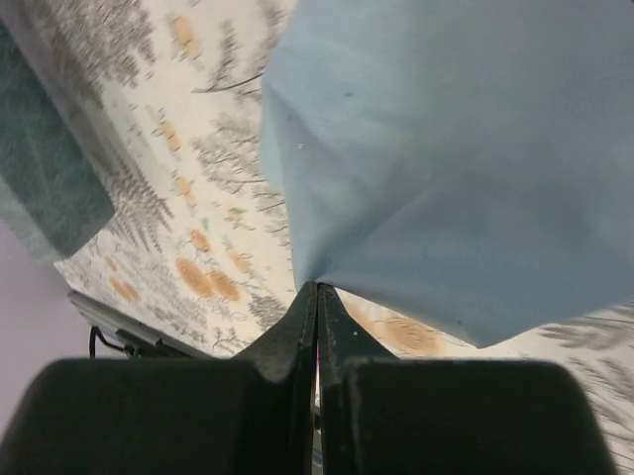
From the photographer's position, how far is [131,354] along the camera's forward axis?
1.902ft

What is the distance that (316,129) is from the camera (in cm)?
14.8

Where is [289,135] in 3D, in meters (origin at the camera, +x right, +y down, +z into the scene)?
(-0.013, -0.043, 0.156)

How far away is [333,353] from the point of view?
0.079 metres

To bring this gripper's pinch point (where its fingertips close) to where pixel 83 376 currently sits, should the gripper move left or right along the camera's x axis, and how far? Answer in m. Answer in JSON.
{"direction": "left", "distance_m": 0.018}

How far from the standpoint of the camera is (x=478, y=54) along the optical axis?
0.101 meters

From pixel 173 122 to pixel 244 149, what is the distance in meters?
0.050

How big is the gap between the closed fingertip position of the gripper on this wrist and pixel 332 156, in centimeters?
5.3

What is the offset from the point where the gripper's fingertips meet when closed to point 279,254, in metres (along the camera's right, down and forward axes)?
(-0.021, -0.012, 0.067)

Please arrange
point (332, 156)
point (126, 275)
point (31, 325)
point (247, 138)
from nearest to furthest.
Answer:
1. point (332, 156)
2. point (247, 138)
3. point (126, 275)
4. point (31, 325)

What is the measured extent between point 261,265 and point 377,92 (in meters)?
0.137

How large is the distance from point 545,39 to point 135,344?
60.0 centimetres

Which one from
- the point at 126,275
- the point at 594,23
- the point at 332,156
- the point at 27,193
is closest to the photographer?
the point at 594,23

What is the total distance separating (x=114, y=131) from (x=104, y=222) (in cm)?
5.9

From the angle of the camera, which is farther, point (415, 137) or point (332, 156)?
point (332, 156)

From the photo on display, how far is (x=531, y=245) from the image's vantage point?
0.401ft

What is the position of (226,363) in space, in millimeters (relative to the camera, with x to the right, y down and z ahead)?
(-8, 10, 33)

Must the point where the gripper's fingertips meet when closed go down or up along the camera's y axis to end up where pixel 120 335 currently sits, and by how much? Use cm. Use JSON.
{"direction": "down", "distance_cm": 12.4}

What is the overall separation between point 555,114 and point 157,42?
0.165m

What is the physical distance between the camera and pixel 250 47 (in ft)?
0.478

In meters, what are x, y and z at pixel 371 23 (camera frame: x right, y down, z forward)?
(0.015, -0.064, 0.114)

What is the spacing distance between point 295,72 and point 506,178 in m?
0.081

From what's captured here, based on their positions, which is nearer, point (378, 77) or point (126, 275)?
point (378, 77)

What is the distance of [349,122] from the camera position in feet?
0.453

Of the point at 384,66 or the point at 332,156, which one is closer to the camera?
the point at 384,66

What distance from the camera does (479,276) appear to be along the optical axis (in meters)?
0.137

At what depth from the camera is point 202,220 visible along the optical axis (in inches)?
9.66
